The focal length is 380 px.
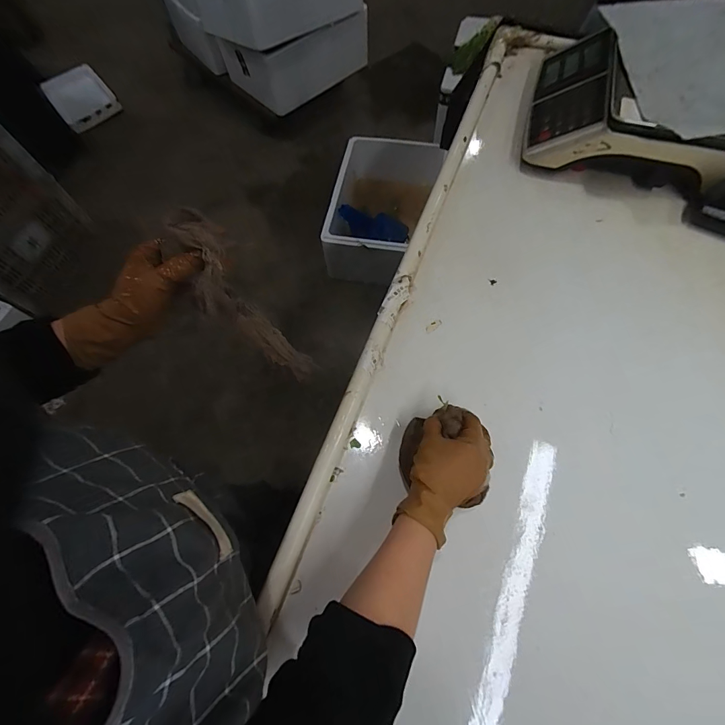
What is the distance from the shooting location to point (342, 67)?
170.8cm

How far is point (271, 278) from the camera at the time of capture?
1650mm

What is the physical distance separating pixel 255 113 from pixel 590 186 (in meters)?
1.726

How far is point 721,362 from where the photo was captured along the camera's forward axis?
1.891 ft

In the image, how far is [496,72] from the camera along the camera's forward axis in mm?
752

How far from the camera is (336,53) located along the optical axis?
163.2 centimetres

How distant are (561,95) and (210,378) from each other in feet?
4.265

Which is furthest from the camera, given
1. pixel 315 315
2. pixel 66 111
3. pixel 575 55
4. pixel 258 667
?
pixel 66 111

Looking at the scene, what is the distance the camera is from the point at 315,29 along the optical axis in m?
1.509

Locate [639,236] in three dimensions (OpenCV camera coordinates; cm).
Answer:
(45.0, -20.5, 60.9)

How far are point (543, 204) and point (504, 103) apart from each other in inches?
9.83

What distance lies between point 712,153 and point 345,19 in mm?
1581

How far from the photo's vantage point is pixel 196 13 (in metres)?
1.606

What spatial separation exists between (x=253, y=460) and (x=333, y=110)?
1667 mm

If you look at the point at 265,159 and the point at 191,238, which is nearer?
the point at 191,238

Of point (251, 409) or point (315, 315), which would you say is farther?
point (315, 315)

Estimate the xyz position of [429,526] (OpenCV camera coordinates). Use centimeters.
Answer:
(6.5, 16.0, 36.7)

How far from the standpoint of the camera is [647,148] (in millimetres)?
564

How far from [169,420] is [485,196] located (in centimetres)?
122.1

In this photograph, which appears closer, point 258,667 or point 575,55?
point 258,667

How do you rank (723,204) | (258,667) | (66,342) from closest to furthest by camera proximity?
(258,667), (66,342), (723,204)

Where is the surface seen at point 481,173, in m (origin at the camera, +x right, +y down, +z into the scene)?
(0.206, -0.329, 0.652)

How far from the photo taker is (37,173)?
1.318 meters
